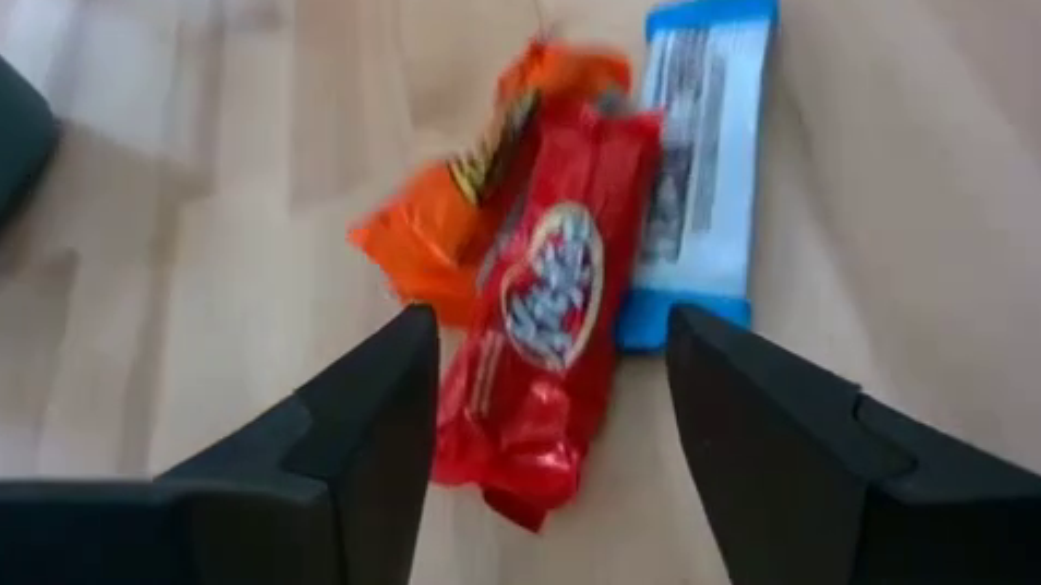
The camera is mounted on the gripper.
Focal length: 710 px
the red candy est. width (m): 0.03
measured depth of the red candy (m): 0.14
